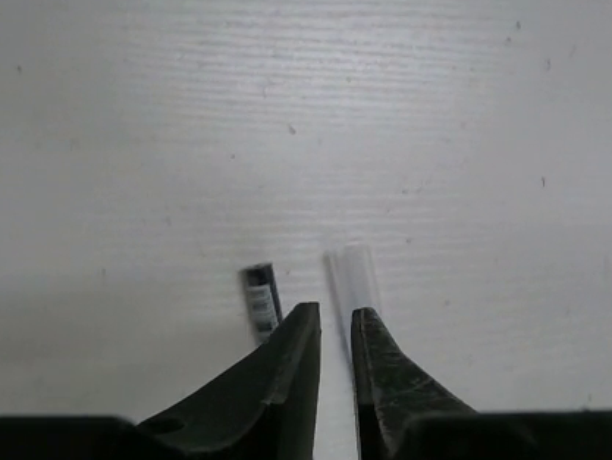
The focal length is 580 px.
Query: Roughly how far is pixel [410, 182] from the dark grey pen at pixel [261, 291] in the actual scene?
1: 6.4 centimetres
2: 3.0 centimetres
3: 1.4 centimetres
4: 0.7 centimetres
Result: 1: 6.4 centimetres
Query: what depth is the dark grey pen at pixel [261, 291] at
1: 13.3 centimetres
2: 39.7 centimetres
3: 27.5 centimetres
4: 19.1 centimetres
Result: 4: 19.1 centimetres
Query: What's the depth of pixel [185, 15] in this frame?
1: 32.7 centimetres
2: 58.7 centimetres
3: 10.2 centimetres
4: 18.2 centimetres
Result: 4: 18.2 centimetres
Query: Tell me how far into the scene pixel [228, 253] sits, measured from the camera.
1: 52.7 centimetres
2: 26.7 centimetres
3: 19.0 centimetres
4: 37.5 centimetres
Result: 3: 19.0 centimetres
Query: So is pixel [294, 11] further from the camera than 10 centimetres, would you say?
1: No
2: Yes
Result: 2: Yes
